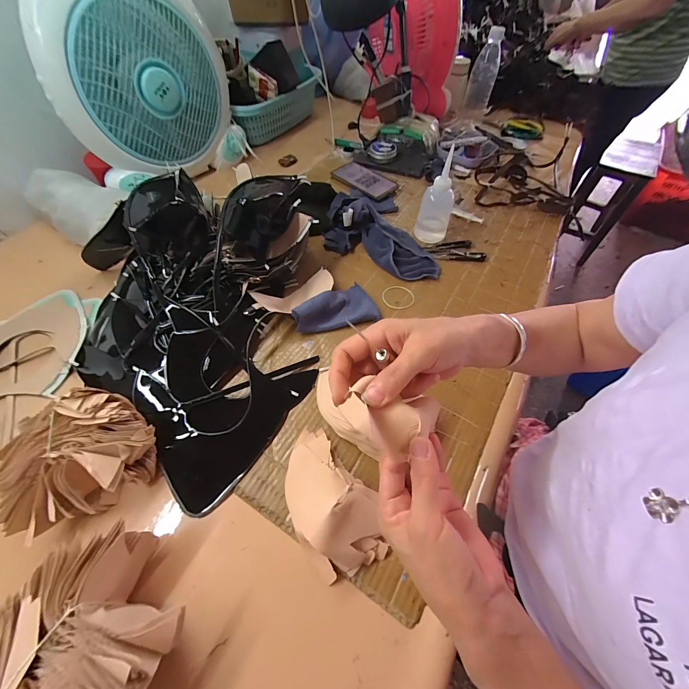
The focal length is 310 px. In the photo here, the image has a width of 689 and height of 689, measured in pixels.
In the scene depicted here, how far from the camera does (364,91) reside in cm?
103.1

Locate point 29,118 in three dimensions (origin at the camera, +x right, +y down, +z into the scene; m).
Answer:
(-0.631, -0.453, 0.619)

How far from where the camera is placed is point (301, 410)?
44.4cm

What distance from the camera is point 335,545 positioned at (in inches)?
12.50

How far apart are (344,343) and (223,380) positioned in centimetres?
28.2

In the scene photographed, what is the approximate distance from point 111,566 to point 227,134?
0.869 m

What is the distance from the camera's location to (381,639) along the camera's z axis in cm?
31.2

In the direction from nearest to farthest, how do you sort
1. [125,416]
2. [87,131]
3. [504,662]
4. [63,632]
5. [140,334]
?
1. [504,662]
2. [63,632]
3. [125,416]
4. [140,334]
5. [87,131]

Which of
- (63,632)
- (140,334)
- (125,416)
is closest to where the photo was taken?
(63,632)

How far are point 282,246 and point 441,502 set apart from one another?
0.432 metres

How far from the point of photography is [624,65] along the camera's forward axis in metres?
1.093

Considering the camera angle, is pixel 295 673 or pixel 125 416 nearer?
pixel 295 673

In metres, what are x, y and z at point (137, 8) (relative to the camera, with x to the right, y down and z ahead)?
(-0.378, -0.614, 0.564)

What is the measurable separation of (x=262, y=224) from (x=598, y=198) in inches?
103.02

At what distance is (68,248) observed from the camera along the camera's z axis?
64.0 centimetres

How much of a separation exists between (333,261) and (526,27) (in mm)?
1541

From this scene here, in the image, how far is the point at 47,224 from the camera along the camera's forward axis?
2.124ft

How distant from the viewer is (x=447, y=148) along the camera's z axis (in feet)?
2.653

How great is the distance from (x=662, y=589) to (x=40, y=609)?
17.96 inches

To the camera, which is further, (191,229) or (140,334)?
(191,229)

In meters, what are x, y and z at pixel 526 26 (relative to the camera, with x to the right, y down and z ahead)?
(0.754, -1.318, 1.281)

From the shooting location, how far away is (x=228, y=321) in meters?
0.473

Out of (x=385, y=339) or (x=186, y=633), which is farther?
(x=186, y=633)
